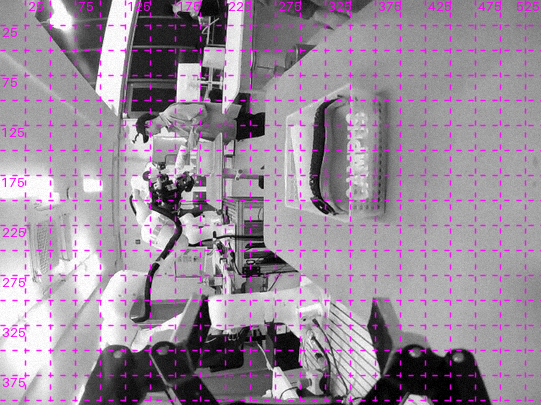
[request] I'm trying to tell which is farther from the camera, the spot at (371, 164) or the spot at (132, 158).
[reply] spot at (132, 158)
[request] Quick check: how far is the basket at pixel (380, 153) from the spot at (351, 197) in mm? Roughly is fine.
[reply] 91
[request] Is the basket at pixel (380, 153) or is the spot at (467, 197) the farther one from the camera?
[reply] basket at pixel (380, 153)
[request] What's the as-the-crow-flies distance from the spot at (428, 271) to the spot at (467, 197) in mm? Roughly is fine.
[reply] 147
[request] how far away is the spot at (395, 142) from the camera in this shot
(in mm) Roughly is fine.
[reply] 483
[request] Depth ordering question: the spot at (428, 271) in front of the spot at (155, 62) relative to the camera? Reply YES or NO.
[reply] YES.
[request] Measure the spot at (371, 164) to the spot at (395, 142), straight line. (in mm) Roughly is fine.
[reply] 75
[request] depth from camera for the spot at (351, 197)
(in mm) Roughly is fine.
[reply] 467
